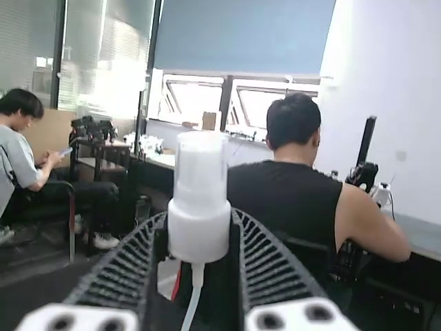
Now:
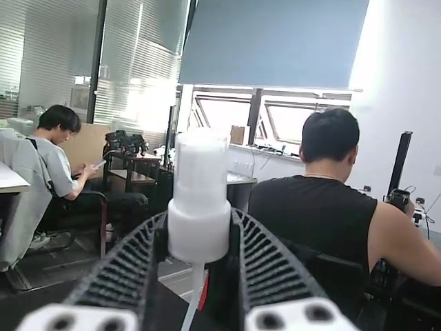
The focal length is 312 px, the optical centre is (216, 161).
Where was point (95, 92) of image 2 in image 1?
[58, 74]
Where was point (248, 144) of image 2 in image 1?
[220, 130]
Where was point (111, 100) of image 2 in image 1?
[77, 84]
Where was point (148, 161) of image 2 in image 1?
[118, 149]
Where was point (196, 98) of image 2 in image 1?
[167, 82]
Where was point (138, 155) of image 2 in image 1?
[107, 142]
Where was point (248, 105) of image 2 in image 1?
[219, 89]
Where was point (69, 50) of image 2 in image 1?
[29, 30]
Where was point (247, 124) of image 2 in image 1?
[219, 110]
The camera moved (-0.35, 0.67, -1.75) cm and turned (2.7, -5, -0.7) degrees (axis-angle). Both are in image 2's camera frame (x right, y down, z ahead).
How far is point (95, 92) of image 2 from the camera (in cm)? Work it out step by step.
In image 1: (58, 74)
Lens distortion: small
Corrected for the turn = (58, 74) rotated by (-2.7, 5, 0.7) degrees = (93, 91)
Parallax in x = 93 - 95 = -2 px, too small to triangulate
Estimated depth ~ 274.3 cm
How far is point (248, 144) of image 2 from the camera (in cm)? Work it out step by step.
In image 1: (220, 130)
Lens distortion: small
Corrected for the turn = (220, 130) rotated by (-2.7, 5, 0.7) degrees = (248, 145)
Parallax in y = 145 - 144 = 1 px, too small to triangulate
Estimated depth ~ 273.9 cm
